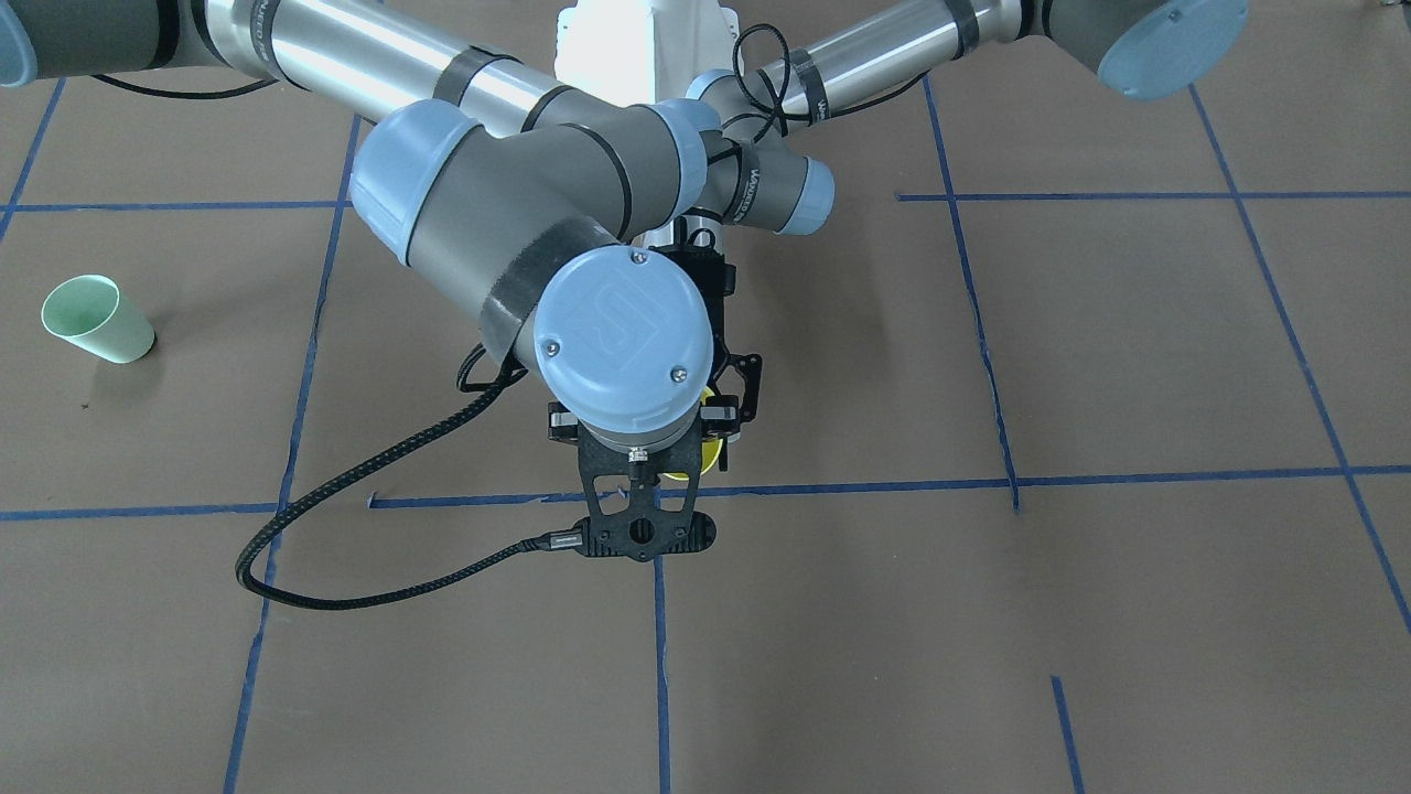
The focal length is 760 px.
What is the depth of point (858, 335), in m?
0.925
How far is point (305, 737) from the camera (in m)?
0.723
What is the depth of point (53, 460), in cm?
82.1
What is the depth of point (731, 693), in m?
0.754
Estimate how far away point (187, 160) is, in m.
0.988
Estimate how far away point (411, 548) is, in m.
0.800
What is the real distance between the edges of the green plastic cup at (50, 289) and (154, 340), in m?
0.105
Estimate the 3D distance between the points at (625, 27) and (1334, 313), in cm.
96.6
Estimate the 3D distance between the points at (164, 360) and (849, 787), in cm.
88.0
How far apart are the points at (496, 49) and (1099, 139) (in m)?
0.865
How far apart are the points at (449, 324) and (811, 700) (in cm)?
58.9
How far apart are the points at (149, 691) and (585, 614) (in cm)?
42.0
